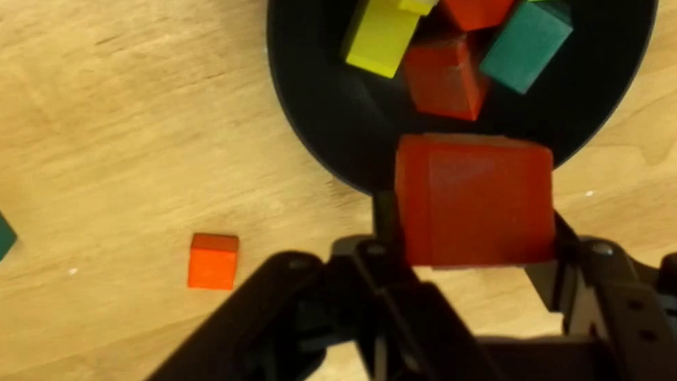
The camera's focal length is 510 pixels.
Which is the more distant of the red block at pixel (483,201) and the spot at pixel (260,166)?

the spot at pixel (260,166)

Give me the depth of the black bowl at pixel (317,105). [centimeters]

roughly 25.0 centimeters

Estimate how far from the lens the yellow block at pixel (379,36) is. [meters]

roughly 0.250 meters

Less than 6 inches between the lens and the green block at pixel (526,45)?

no

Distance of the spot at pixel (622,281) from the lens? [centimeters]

roughly 10.4 centimeters

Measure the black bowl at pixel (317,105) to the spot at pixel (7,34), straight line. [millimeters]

roughly 156 millimeters

